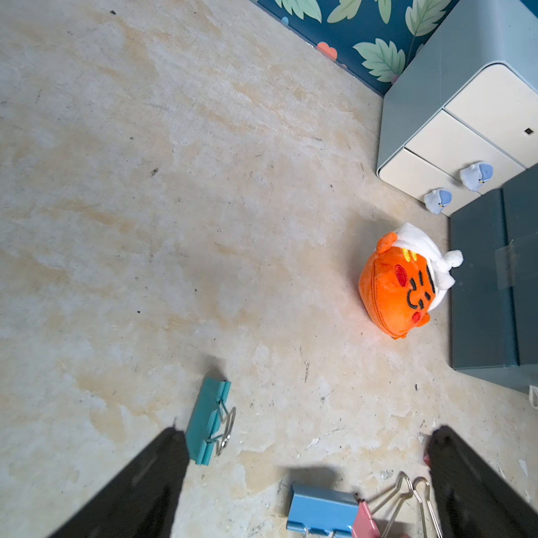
Q1. Please report the distance between the lens and the lone teal clip at pixel (207,421).
A1. approximately 21.2 centimeters

Q2. How wide is the lone teal clip at pixel (207,421) from the gripper's point of view?
A2. approximately 3.2 centimeters

Q3. Tell me how far into the scene the blue clip at pixel (322,510) sits, measured from the camera.
A3. approximately 22.4 centimeters

